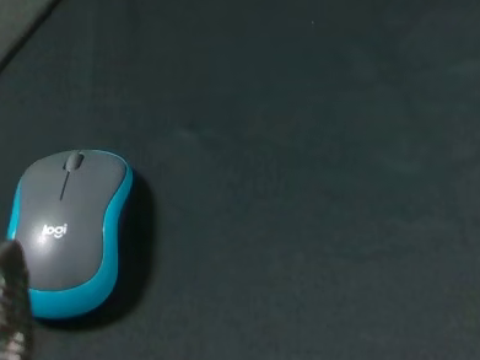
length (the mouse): 9 cm
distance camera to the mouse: 38 cm
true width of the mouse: 5 cm
